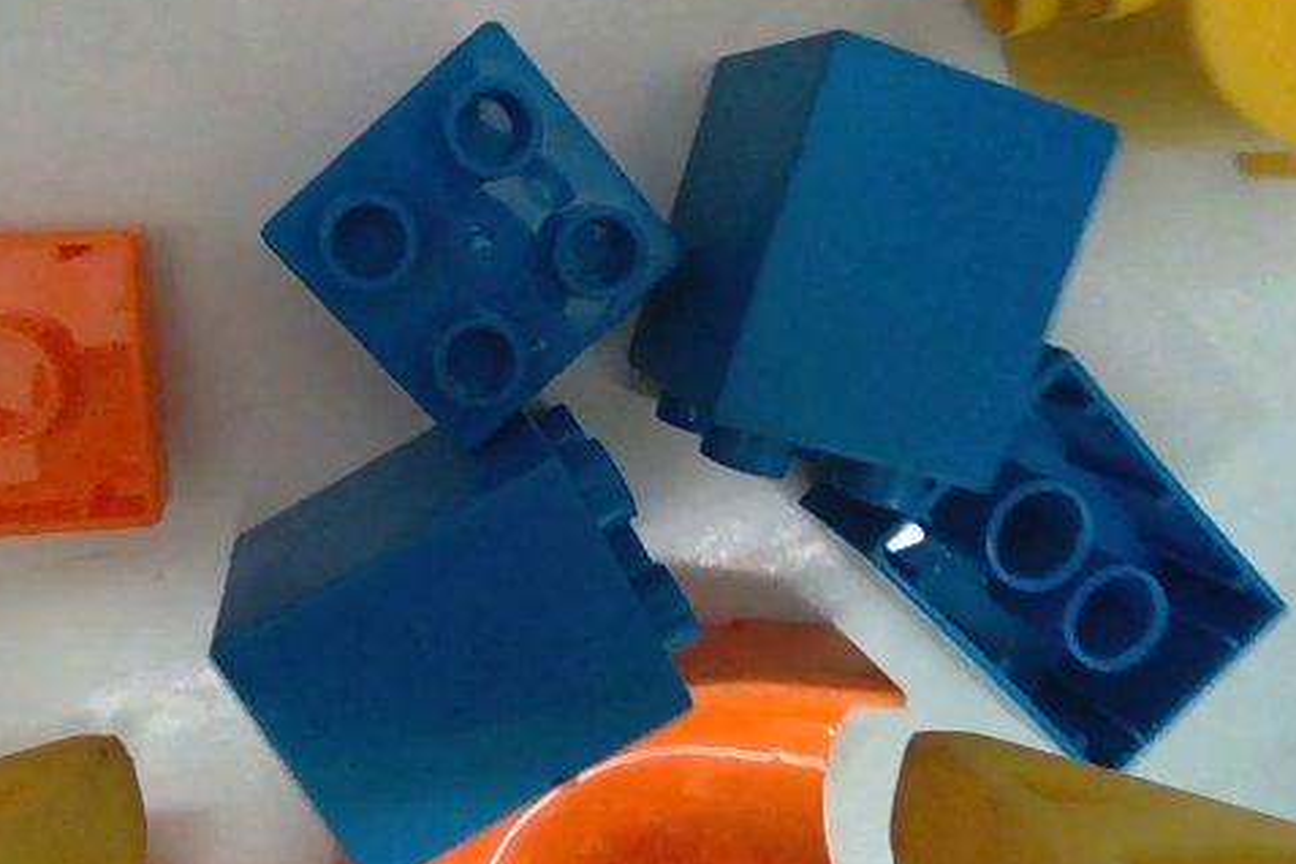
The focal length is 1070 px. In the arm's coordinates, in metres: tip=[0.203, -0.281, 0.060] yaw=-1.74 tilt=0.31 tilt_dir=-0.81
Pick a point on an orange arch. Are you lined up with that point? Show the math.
Orange arch: at (675, 813)
Going straight down, the gripper lands at: (491, 721)
Error right in the picture ~ 0.027 m
Error up in the picture ~ -0.027 m
Picture right, in the arm's axes = (cos(yaw), sin(yaw)) = (cos(-1.74), sin(-1.74)) = (-0.168, -0.986)
Picture up, in the arm's axes = (-sin(yaw), cos(yaw)) = (0.986, -0.168)
Move = error right * picture right + error up * picture up = 0.027 * (-0.168, -0.986) + (-0.027) * (0.986, -0.168) = (-0.031, -0.022) m
Target = tip + move = (0.203, -0.281) + (-0.031, -0.022) = (0.172, -0.303) m
Length of the move = sqrt((-0.031)**2 + (-0.022)**2) = 0.038 m
Lined up (within 0.02 m)? 0.038 >= 0.02, so no
